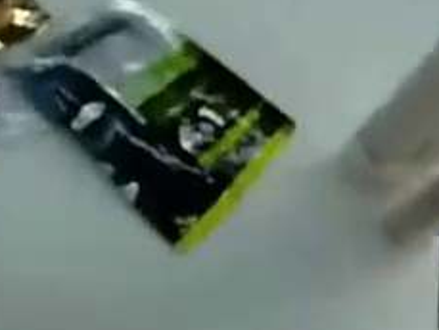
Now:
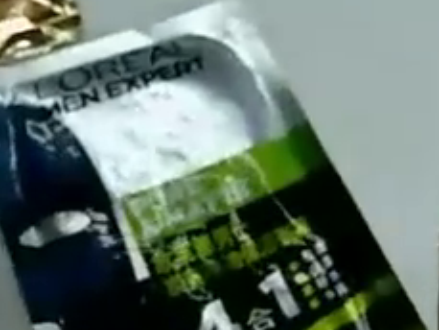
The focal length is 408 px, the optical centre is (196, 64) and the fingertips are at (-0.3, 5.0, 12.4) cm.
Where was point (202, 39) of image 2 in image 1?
[122, 11]
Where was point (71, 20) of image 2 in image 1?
[43, 17]
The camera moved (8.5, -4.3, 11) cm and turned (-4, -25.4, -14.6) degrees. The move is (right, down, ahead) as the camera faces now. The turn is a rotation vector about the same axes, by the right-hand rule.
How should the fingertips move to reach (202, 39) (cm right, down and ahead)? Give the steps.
In image 1: (122, 11)
Lens distortion: small
Without the rotation = (122, 11) rotated by (4, 25.4, 14.6) degrees = (325, -14)
Parallax in x = 325 - 202 = 123 px
Pixels from centre = 325 - 196 = 129 px
Depth = (focal length * move right - pixels from centre * move ahead) / parallax = (408 * 8.5 - 129 * 11) / 123 = (3468 - 1419) / 123 = 2049 / 123 = 16.7 cm
Right of the camera = (x - centre x) * depth / focal length = (202 - 196) * 16.7 / 408 = 0.2 cm
Down from the camera = (y - centre y) * depth / focal length = (39 - 64) * 16.7 / 408 = -1.0 cm
From the fingertips = (right, down, depth) - fingertips = (0.2, -1.0, 16.7) - (-0.3, 5.0, 12.4) = (0.5, -6.0, 4.3) cm
Between the fingers? no
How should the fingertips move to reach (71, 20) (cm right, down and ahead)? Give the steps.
In image 1: (43, 17)
Lens distortion: small
Without the rotation = (43, 17) rotated by (4, 25.4, 14.6) degrees = (248, -22)
Parallax in x = 248 - 71 = 177 px
Pixels from centre = 248 - 196 = 52 px
Depth = (focal length * move right - pixels from centre * move ahead) / parallax = (408 * 8.5 - 52 * 11) / 177 = (3468 - 572) / 177 = 2896 / 177 = 16.4 cm
Right of the camera: about -5.2 cm
Down from the camera: about -1.8 cm
From the fingertips = (right, down, depth) - fingertips = (-5.2, -1.8, 16.4) - (-0.3, 5.0, 12.4) = (-4.9, -6.8, 4.0) cm
Between the fingers? no
